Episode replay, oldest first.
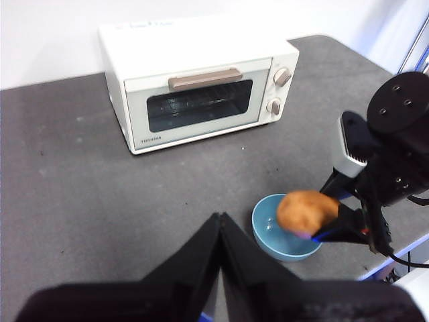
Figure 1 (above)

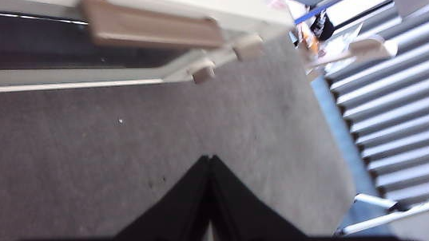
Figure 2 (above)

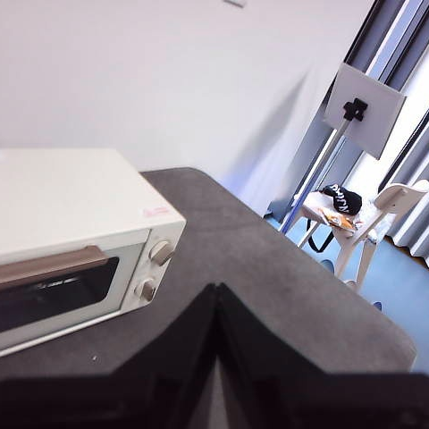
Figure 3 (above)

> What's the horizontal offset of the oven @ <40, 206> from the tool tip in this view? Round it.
From here, 21 cm to the left.
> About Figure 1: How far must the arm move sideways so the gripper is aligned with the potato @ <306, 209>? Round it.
Around 12 cm to the right.
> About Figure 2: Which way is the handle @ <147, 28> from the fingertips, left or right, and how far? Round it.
Close to 4 cm to the left.
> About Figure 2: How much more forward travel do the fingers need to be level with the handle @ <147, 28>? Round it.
That'd be 14 cm.
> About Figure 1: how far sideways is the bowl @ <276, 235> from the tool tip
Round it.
Probably 10 cm to the right.
